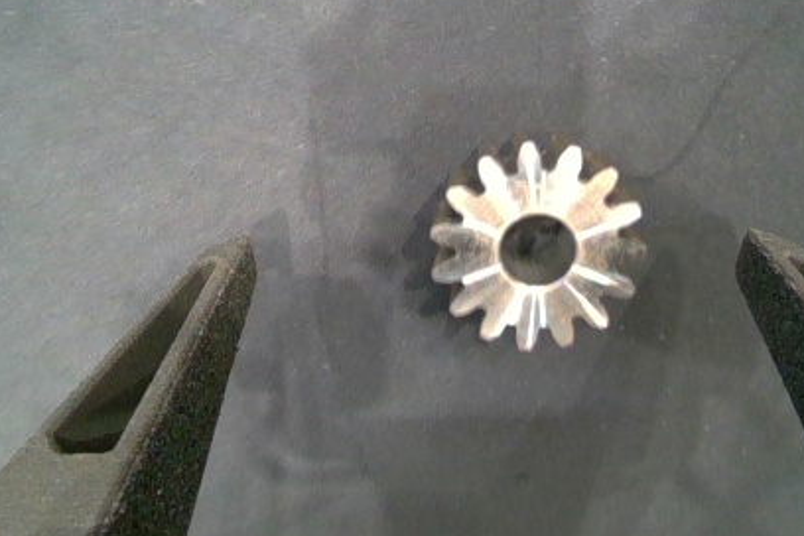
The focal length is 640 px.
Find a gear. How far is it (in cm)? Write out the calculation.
Location: (535, 243)
Edges: (430, 235), (622, 255)
Size in pixels = sqrt((622 - 430)^2 + (255 - 235)^2) = 193 px
Physical size: about 4.0 cm
Distance = focal length * physical size / size in pixels = 640 * 4.0 / 193 = 13.3 cm
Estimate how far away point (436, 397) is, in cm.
16.4
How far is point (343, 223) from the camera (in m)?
0.15
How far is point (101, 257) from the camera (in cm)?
15.5
